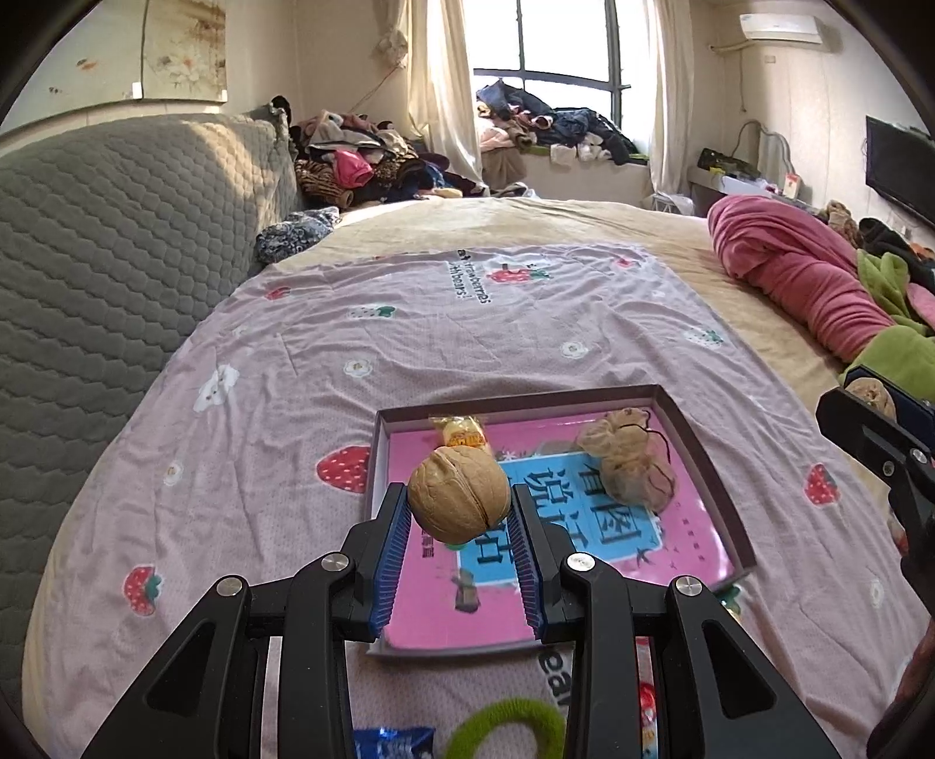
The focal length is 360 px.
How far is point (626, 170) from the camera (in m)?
2.15
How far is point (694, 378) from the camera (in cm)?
39.8
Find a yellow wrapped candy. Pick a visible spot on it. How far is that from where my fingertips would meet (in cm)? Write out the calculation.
Where the fingertips would meet: at (461, 494), depth: about 13.1 cm
Yellow wrapped candy: at (461, 432), depth: about 32.4 cm
Forward = object depth - fingertip depth = 32.4 - 13.1 = 19.3 cm
Right of the fingertips: about 0.0 cm
Down from the fingertips: about -0.6 cm
Distance = sqrt(forward^2 + right^2 + down^2) = sqrt(19.3^2 + 0.0^2 + (-0.6)^2) = 19.3 cm
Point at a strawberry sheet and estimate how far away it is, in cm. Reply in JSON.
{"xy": [304, 362], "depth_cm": 45.1}
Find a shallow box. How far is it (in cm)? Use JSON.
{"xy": [709, 473], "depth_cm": 27.2}
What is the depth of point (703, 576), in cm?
21.9
